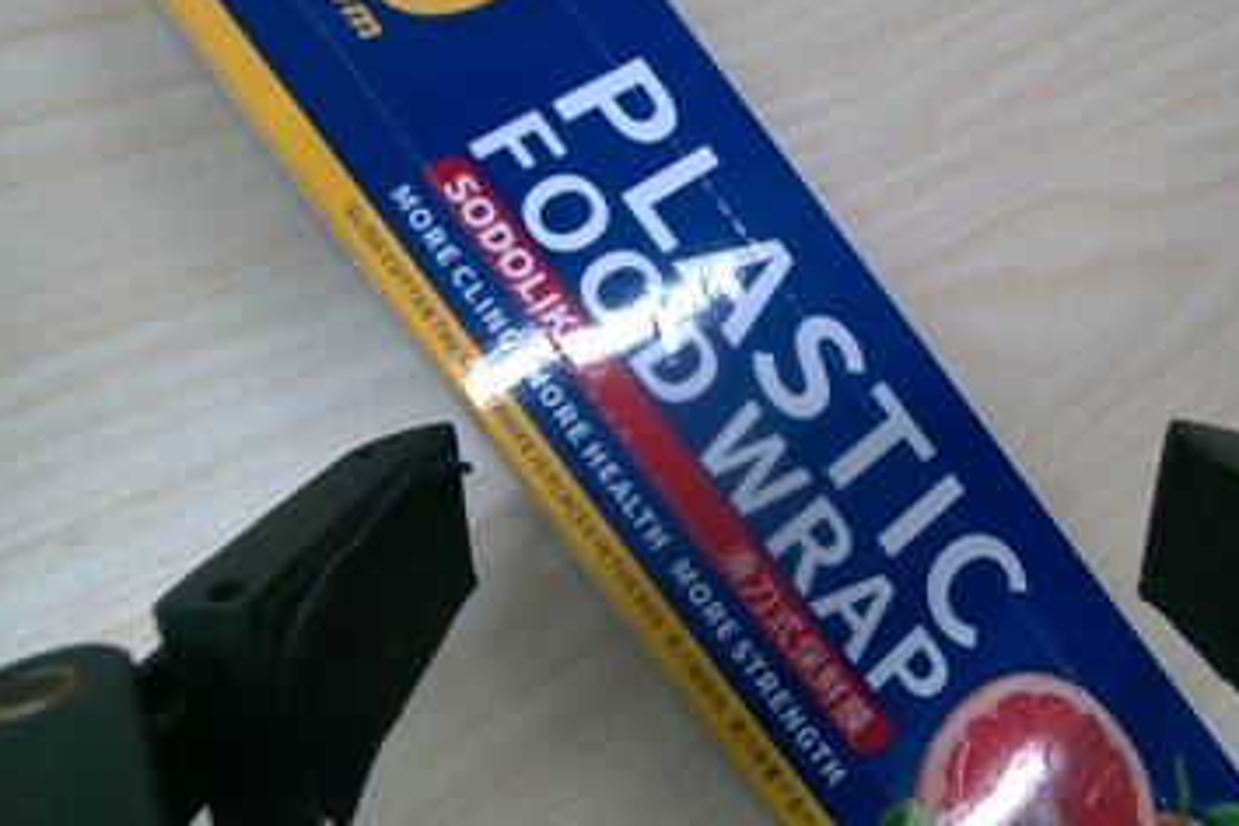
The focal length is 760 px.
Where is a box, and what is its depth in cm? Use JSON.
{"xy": [547, 180], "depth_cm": 8.8}
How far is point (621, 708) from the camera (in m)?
0.13
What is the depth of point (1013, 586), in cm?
9.3
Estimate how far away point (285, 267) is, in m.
0.13
